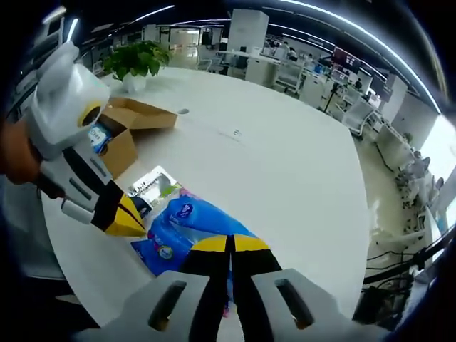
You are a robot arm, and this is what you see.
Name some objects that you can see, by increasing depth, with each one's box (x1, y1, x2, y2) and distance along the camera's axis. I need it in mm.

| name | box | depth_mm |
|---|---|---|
| blue package | [131, 192, 255, 276] | 131 |
| cardboard box | [98, 98, 177, 179] | 340 |
| green potted plant | [103, 41, 170, 93] | 471 |
| computer monitor | [331, 70, 348, 84] | 1919 |
| white office chair | [275, 61, 304, 93] | 2275 |
| white office chair | [196, 45, 209, 60] | 2768 |

